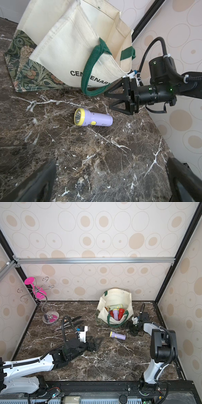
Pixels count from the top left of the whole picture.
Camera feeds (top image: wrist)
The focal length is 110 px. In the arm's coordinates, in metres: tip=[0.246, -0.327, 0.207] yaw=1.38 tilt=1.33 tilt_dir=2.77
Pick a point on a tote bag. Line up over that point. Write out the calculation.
Tote bag: at (70, 48)
Going straight down, the gripper lands at: (45, 197)
Gap right in the image ≈ -0.074 m, ignoring height (the point only appears right of the landing spot because of the viewpoint)
Gap up in the image ≈ 0.194 m
Image right, in the arm's axes = (cos(yaw), sin(yaw)) = (cos(1.38), sin(1.38)) = (0.190, 0.982)
Image up, in the arm's axes = (-sin(yaw), cos(yaw)) = (-0.982, 0.190)
Move = gap right × image right + gap up × image up = -0.074 × (0.190, 0.982) + 0.194 × (-0.982, 0.190) = (-0.205, -0.036) m
Goal = tip + move = (0.246, -0.327) + (-0.205, -0.036) = (0.041, -0.363) m
Distance to move = √((-0.205)² + (-0.036)²) = 0.208 m
Lined up to begin with (within 0.02 m)? 0.208 ≥ 0.02, so no
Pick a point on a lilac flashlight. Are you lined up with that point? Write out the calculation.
Lilac flashlight: at (93, 120)
Going straight down, the gripper lands at: (45, 197)
Gap right in the image ≈ 0.056 m
Gap up in the image ≈ 0.163 m
Image right, in the arm's axes = (cos(yaw), sin(yaw)) = (cos(1.38), sin(1.38)) = (0.190, 0.982)
Image up, in the arm's axes = (-sin(yaw), cos(yaw)) = (-0.982, 0.190)
Move = gap right × image right + gap up × image up = 0.056 × (0.190, 0.982) + 0.163 × (-0.982, 0.190) = (-0.149, 0.086) m
Goal = tip + move = (0.246, -0.327) + (-0.149, 0.086) = (0.097, -0.241) m
Distance to move = √((-0.149)² + 0.086²) = 0.172 m
Lined up (within 0.02 m)? 0.172 ≥ 0.02, so no
